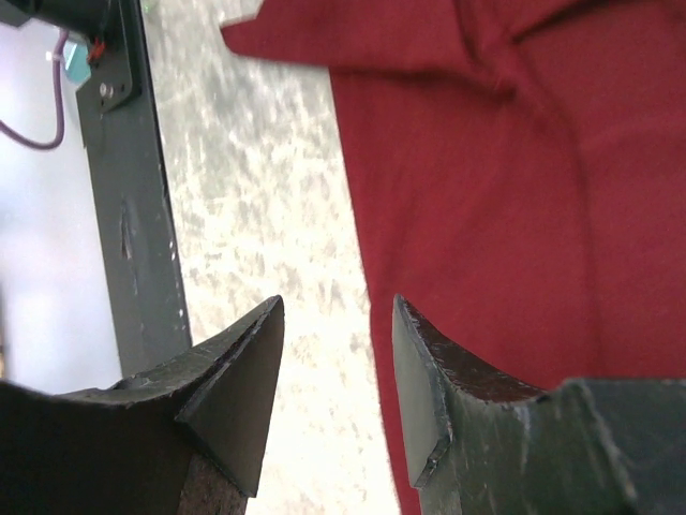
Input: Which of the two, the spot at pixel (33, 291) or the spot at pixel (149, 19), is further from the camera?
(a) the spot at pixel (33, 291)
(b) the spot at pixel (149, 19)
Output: a
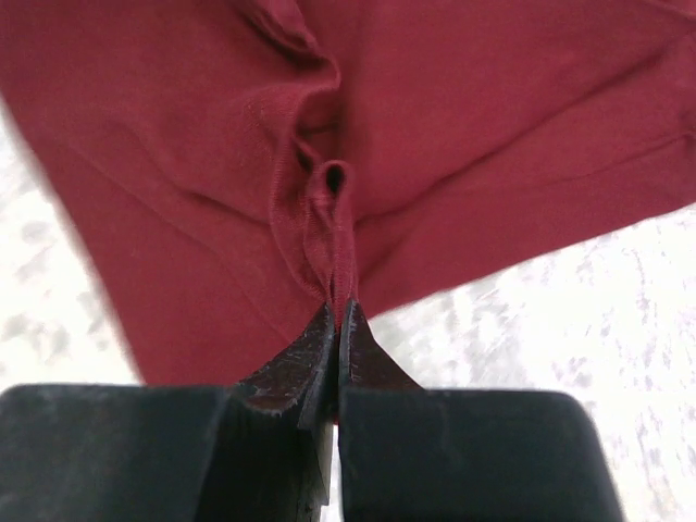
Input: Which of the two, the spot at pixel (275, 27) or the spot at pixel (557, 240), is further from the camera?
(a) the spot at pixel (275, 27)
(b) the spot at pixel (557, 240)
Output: b
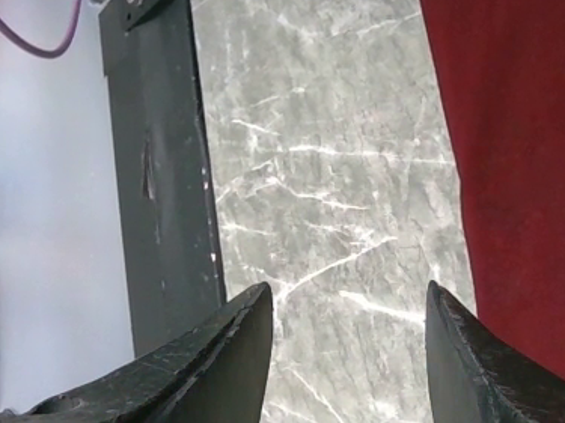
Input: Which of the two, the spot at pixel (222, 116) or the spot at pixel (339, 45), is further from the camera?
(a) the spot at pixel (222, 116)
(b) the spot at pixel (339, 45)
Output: a
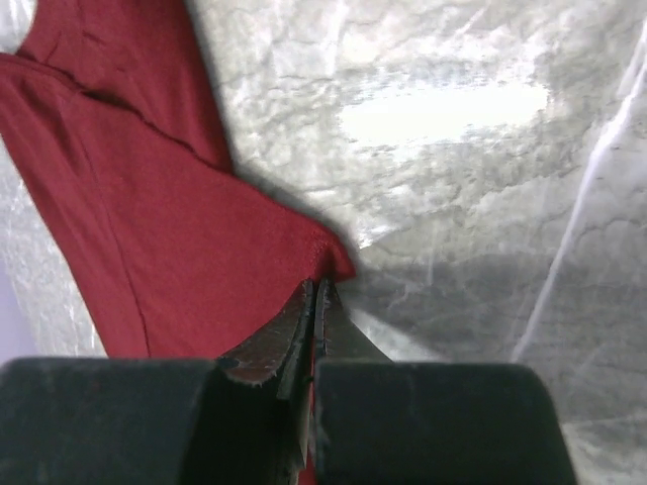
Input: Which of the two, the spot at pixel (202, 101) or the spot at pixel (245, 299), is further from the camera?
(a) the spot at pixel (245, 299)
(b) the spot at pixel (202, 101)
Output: a
